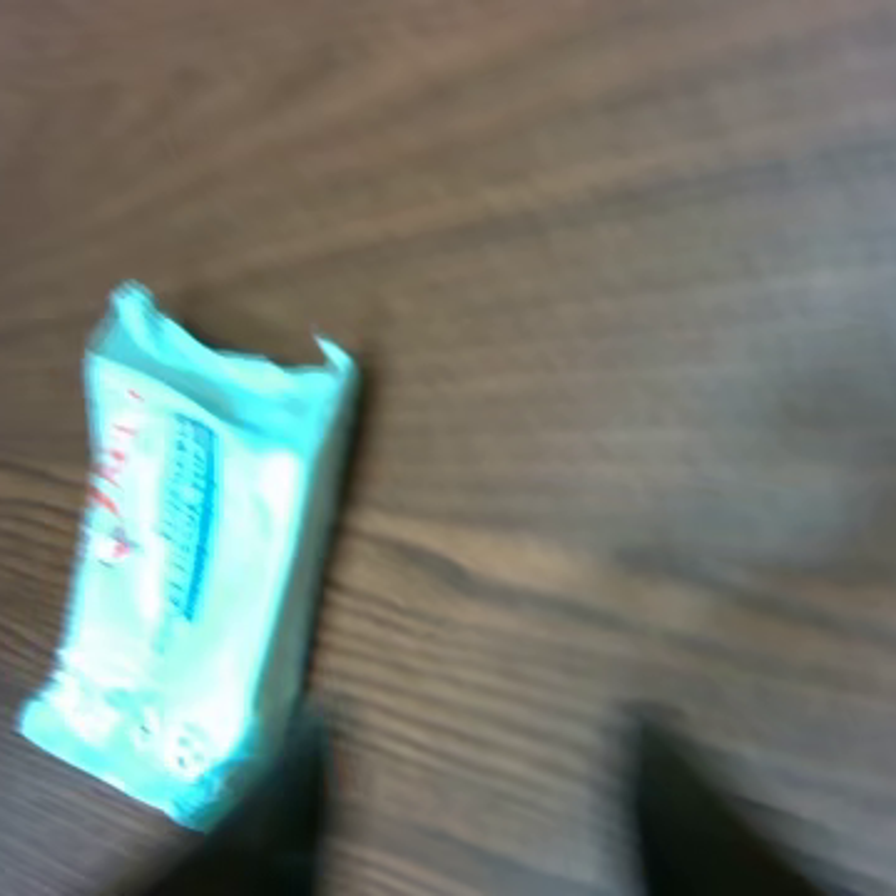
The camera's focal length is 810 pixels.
Determine if the end effector, advanced 60 millimeters along its pointing direction, would still be short of the packet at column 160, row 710. Answer yes or no. Yes.
Exercise: find the lateral displacement from the fingertips to the packet. (in mm) 78 millimeters to the left.
